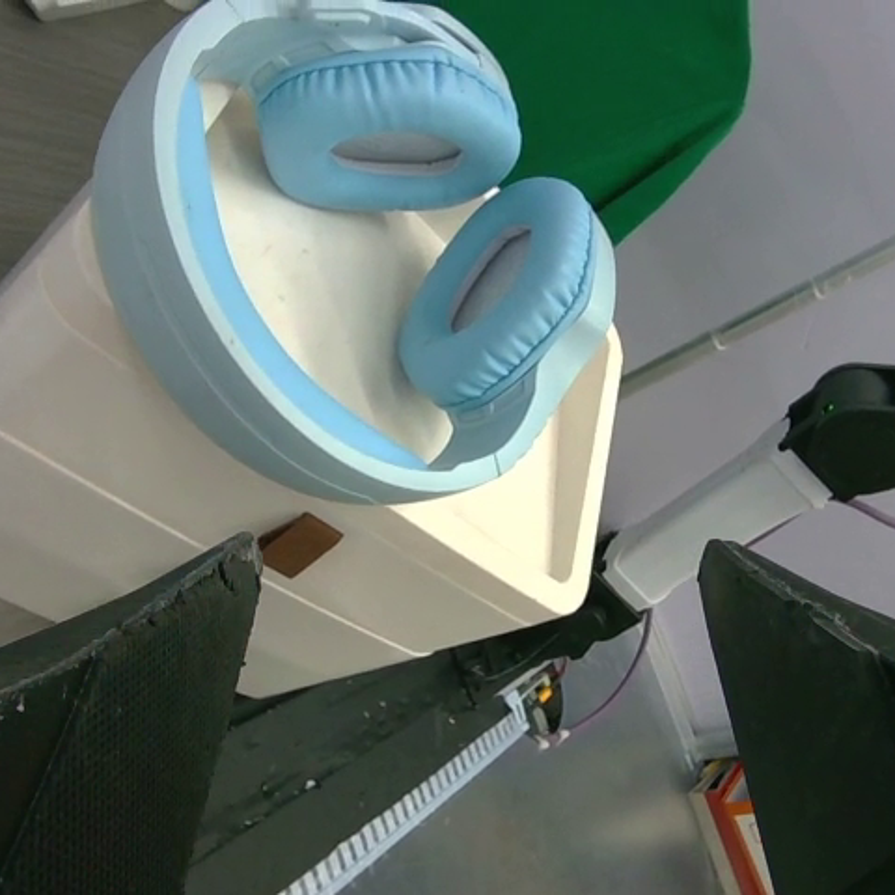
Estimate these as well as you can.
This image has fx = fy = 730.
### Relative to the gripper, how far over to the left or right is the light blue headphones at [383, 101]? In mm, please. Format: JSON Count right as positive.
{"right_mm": -37}

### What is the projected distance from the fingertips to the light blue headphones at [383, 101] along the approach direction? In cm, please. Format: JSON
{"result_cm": 17.6}

